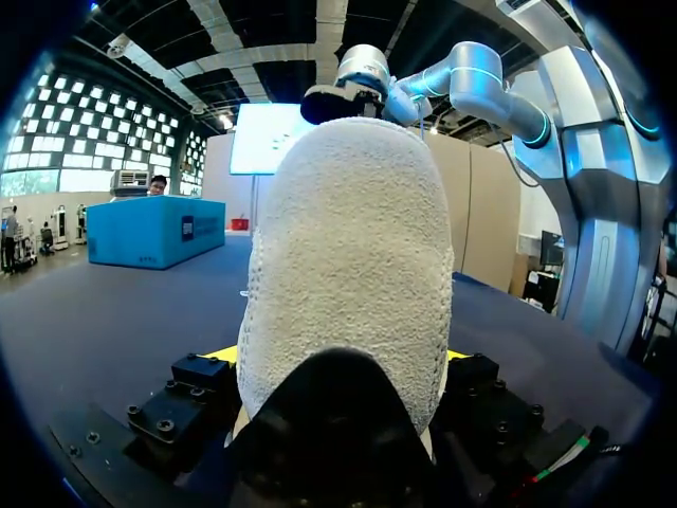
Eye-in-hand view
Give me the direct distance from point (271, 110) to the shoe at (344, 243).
76.8 in.
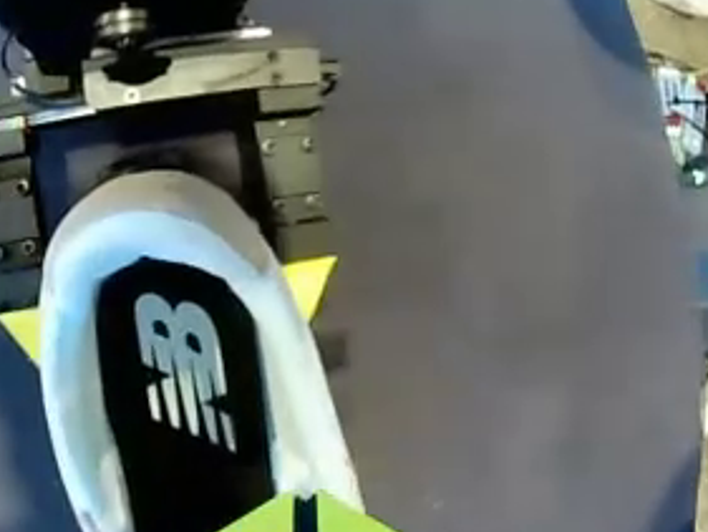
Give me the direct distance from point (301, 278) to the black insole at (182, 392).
2.3 in.
